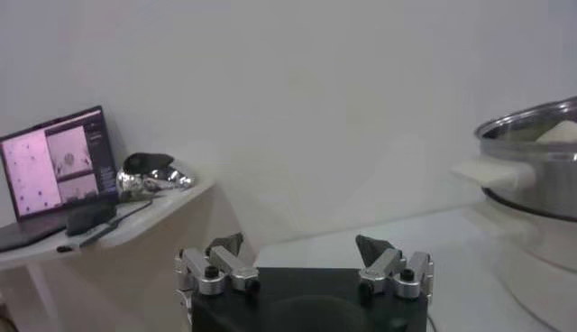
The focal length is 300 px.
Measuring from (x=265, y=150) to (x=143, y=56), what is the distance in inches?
15.32

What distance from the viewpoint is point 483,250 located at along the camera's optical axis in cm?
50.1

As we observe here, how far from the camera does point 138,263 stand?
872mm

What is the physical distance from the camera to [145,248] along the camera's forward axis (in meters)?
0.858

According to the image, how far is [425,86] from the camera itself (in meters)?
0.645

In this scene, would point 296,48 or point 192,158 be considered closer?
point 296,48

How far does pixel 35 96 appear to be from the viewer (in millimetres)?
823

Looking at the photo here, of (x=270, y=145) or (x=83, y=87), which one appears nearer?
(x=270, y=145)

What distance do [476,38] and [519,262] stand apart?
1.585 ft

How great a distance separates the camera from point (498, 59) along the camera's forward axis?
0.610 meters

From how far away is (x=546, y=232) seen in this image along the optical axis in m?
0.279

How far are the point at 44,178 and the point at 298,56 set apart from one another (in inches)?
30.71

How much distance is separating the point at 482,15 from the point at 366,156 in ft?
1.210

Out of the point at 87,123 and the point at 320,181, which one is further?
the point at 87,123

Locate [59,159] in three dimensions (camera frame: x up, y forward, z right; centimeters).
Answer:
(2.2, 81.2, -63.9)

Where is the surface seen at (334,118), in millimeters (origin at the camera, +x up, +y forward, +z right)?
(114, 694, 103)

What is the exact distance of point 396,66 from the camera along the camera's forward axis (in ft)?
2.125

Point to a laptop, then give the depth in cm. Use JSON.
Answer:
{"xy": [58, 170], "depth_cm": 81.5}
